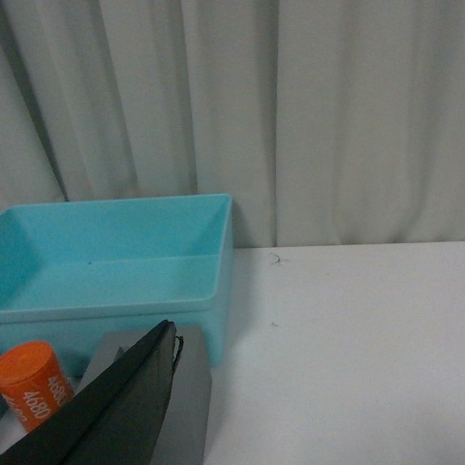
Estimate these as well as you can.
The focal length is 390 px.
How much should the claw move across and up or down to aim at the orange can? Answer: left 218 millimetres; down 183 millimetres
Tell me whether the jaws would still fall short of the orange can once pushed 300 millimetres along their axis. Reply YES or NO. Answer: NO
